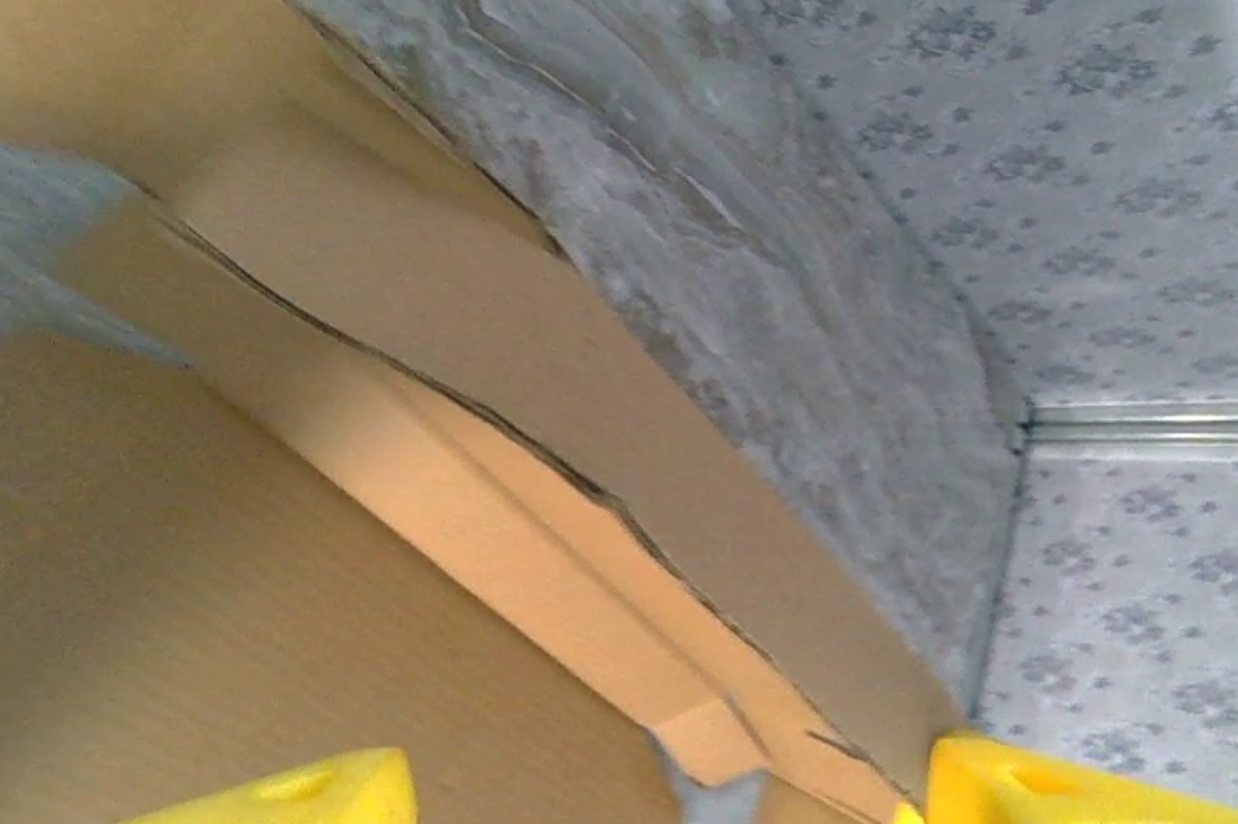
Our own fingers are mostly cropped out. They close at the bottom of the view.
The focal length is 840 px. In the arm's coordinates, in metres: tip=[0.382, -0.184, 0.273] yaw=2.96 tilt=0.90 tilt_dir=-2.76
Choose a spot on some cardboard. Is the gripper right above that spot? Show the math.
Cardboard: pixel (192, 623)
Where the gripper would land: (95, 576)
Gap right in the picture ≈ 0.029 m
Gap up in the picture ≈ -0.019 m
Picture right, in the arm's axes = (cos(yaw), sin(yaw)) = (cos(2.96), sin(2.96)) = (-0.984, 0.181)
Picture up, in the arm's axes = (-sin(yaw), cos(yaw)) = (-0.181, -0.984)
Move = gap right × picture right + gap up × picture up = 0.029 × (-0.984, 0.181) + (-0.019) × (-0.181, -0.984) = (-0.025, 0.024) m
Target = tip + move = (0.382, -0.184) + (-0.025, 0.024) = (0.357, -0.160) m
Length of the move = √((-0.025)² + 0.024²) = 0.035 m
Lined up (within 0.02 m)? 0.035 ≥ 0.02, so no
